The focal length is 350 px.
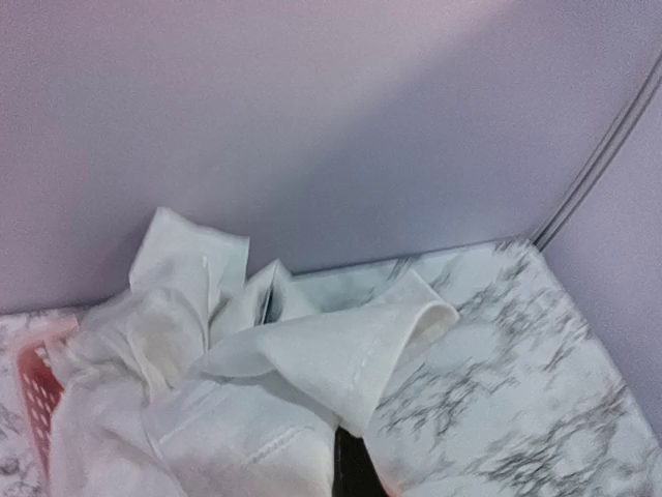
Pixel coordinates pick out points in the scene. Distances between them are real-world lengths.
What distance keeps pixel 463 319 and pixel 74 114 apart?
1.541 feet

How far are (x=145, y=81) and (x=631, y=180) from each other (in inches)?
27.94

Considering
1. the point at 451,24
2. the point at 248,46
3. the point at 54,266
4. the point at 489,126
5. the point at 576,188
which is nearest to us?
the point at 248,46

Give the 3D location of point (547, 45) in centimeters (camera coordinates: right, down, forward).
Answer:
(22.9, -20.7, 27.9)

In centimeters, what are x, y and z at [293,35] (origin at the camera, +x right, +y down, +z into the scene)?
(-2.3, -13.9, 20.8)

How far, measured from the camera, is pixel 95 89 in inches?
7.02

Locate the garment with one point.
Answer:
(311,353)

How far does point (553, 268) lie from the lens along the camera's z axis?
0.64 m

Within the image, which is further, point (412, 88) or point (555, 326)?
point (555, 326)

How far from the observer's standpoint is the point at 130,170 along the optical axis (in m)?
0.23

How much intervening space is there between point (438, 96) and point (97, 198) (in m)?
0.30

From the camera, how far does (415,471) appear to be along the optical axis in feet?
0.94

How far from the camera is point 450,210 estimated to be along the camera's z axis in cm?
44.4

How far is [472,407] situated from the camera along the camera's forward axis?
0.35 m

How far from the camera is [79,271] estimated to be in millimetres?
281

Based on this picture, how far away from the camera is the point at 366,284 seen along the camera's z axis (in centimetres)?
43.6

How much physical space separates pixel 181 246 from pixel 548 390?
1.561ft

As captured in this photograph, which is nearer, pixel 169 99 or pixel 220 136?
pixel 169 99
